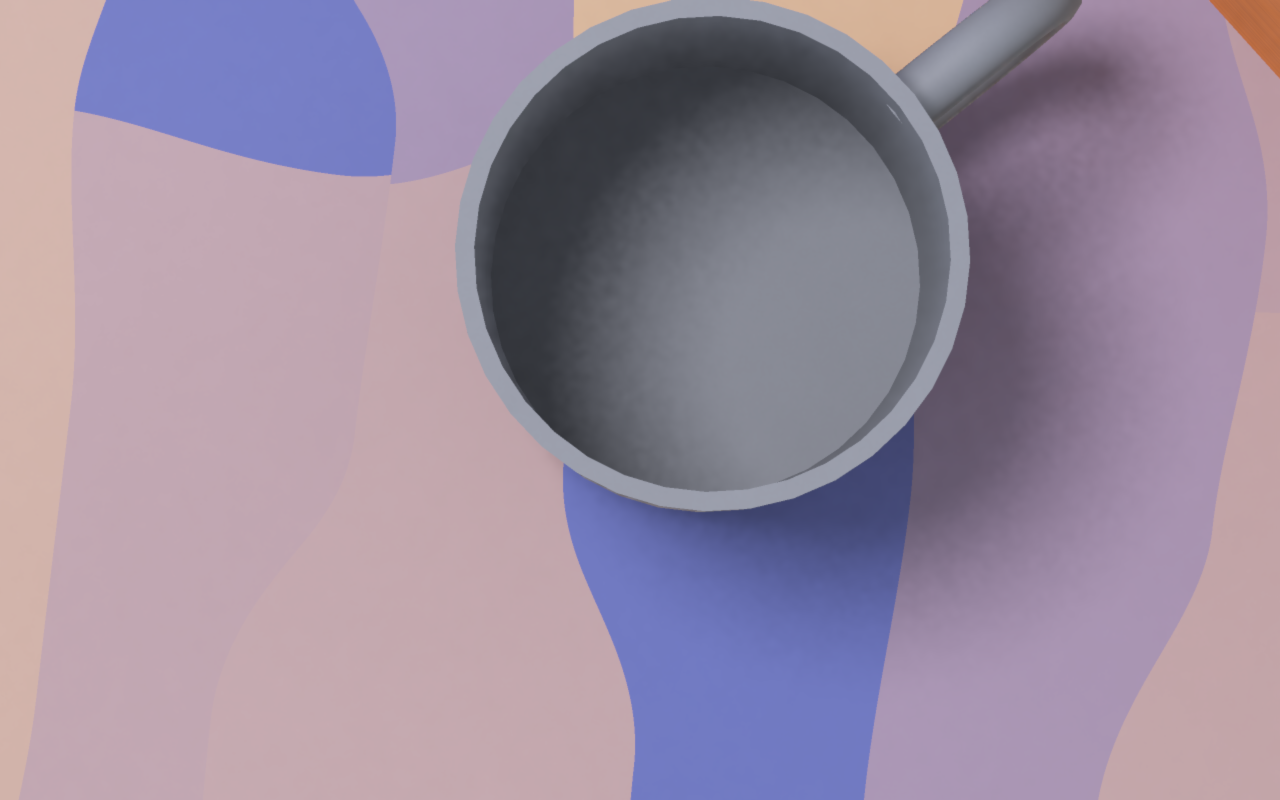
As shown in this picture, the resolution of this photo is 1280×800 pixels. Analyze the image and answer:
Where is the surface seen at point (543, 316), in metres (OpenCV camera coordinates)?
(-0.017, -0.014, 0.728)

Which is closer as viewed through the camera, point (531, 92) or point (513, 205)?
point (531, 92)

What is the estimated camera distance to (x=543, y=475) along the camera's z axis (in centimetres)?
73.1

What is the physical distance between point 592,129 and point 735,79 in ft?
0.086

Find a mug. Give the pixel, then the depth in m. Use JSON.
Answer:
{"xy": [726, 244], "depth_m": 0.728}

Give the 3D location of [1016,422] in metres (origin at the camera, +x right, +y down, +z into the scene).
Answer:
(0.066, 0.004, 0.731)

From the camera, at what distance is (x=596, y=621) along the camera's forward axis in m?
0.730

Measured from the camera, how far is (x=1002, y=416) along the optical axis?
2.400 feet

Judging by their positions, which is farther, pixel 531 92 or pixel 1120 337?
pixel 1120 337

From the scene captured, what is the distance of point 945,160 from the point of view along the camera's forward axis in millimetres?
655

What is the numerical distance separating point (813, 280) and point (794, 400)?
21mm

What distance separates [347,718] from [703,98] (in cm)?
12.4

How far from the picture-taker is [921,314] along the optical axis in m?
0.714

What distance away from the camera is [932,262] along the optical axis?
0.695 metres

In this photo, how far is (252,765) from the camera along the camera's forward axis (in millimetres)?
730

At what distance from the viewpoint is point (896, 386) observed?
70.8 cm

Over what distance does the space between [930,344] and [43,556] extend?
169 mm
